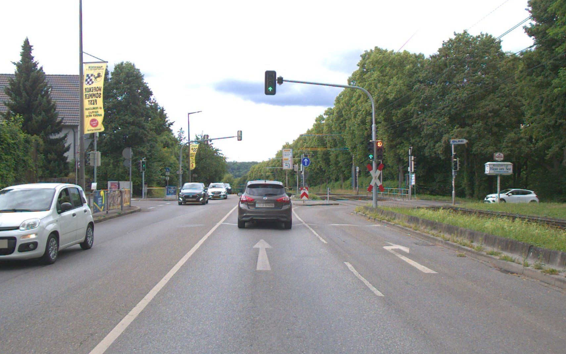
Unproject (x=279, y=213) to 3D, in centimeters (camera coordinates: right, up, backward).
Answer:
(-10, -108, -1645)

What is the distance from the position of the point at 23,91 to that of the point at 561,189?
50.4 m

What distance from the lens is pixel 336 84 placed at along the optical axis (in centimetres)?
2483

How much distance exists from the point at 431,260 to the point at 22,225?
798cm

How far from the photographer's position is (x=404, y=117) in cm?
5030

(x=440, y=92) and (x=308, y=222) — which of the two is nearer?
(x=308, y=222)

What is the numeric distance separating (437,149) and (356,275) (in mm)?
41302

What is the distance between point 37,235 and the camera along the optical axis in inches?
402

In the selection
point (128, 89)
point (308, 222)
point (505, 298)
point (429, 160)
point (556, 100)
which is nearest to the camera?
point (505, 298)

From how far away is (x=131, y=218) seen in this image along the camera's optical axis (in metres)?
24.2

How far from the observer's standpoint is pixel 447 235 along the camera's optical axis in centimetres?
1373

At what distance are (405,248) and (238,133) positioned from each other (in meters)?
41.7

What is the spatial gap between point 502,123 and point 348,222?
1180 inches

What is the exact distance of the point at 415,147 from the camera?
5139cm

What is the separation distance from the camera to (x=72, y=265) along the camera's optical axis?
10134 millimetres

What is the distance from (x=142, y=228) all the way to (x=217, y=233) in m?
4.30

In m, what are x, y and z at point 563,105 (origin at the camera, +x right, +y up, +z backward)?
(15.60, 3.79, -29.99)

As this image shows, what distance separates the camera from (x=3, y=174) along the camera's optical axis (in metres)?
22.2

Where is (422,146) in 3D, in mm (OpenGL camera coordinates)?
(13275, 2830, -51289)

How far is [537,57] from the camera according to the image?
30.5 meters

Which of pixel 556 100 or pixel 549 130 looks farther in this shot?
pixel 549 130

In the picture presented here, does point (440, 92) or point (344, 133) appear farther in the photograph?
point (344, 133)

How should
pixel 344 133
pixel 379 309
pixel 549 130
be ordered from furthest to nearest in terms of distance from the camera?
pixel 344 133 → pixel 549 130 → pixel 379 309
